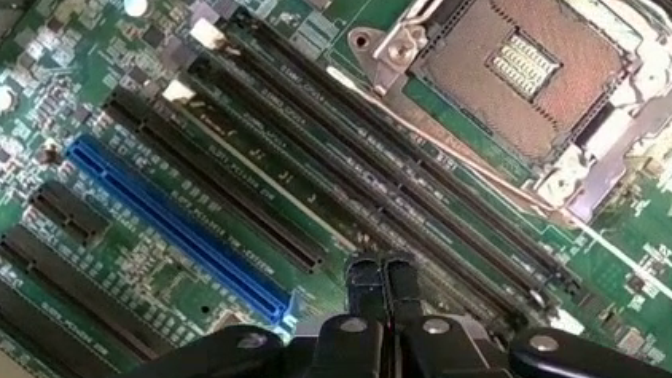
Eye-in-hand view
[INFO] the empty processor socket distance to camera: 210 millimeters
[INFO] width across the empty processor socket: 58 millimeters
